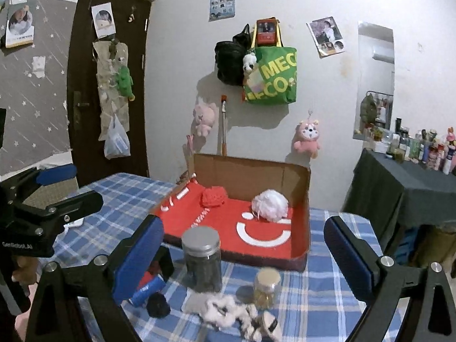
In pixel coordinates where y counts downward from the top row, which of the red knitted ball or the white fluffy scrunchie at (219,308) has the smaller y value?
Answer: the red knitted ball
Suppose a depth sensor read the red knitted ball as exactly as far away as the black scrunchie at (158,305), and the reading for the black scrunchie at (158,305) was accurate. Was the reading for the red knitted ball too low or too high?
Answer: too low
